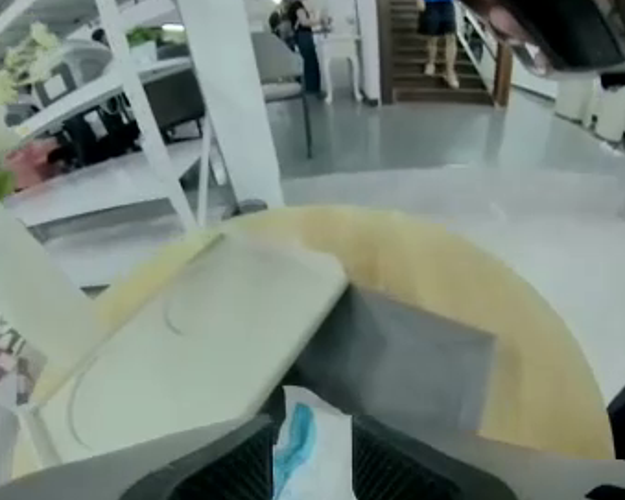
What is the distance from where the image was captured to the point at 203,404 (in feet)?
0.499

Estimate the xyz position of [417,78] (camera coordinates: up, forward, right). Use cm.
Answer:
(206.1, 300.0, 123.9)

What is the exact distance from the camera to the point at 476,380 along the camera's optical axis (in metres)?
0.170

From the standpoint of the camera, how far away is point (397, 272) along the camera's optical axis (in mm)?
342

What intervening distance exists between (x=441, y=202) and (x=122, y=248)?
6.381ft

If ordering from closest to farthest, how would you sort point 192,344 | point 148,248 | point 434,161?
point 192,344 < point 148,248 < point 434,161

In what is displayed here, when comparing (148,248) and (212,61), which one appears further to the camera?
(148,248)

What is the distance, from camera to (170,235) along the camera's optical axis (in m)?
1.564

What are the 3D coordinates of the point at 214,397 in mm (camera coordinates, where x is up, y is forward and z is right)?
(-92, 156, -62)

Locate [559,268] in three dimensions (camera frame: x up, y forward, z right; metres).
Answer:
(-0.062, 1.096, 1.192)

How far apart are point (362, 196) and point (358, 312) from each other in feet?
5.133

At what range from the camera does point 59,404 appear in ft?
0.489

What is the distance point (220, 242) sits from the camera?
0.266 metres

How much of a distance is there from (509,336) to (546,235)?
1459mm

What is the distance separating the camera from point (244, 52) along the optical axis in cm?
117.8

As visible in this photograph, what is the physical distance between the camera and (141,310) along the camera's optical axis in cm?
21.5

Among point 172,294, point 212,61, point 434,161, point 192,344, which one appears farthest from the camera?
point 434,161

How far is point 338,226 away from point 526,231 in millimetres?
1398

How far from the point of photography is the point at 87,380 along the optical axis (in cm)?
16.7

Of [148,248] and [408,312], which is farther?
[148,248]

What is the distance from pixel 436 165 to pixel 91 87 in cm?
179.0

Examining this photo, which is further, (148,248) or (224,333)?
(148,248)

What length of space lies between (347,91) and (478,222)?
2.842 meters
